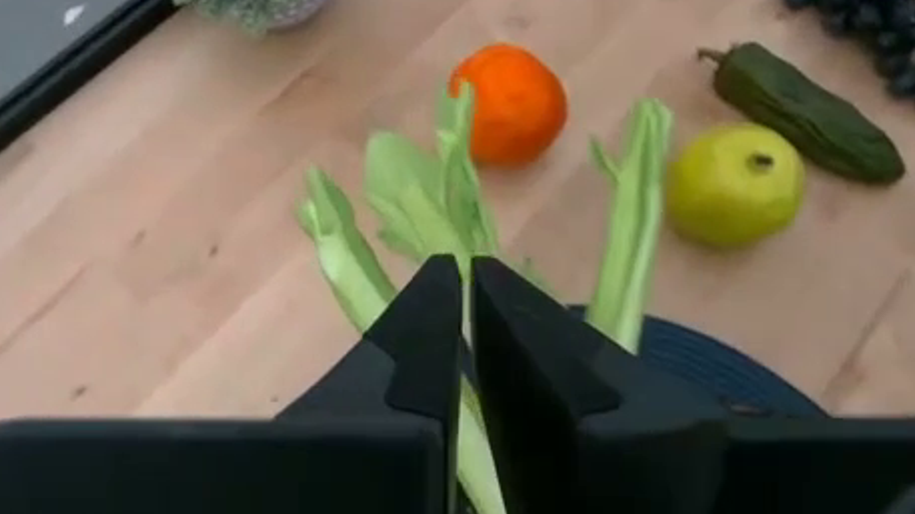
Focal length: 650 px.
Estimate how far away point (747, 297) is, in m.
0.386
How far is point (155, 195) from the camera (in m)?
0.432
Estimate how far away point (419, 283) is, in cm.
9.4
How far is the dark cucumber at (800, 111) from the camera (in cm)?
39.1
